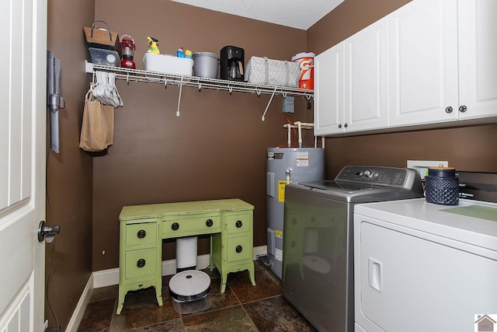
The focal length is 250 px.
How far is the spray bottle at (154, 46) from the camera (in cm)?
205.1
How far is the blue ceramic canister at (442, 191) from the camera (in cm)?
129.3
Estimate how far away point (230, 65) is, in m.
2.293
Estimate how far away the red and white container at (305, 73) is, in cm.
251.2
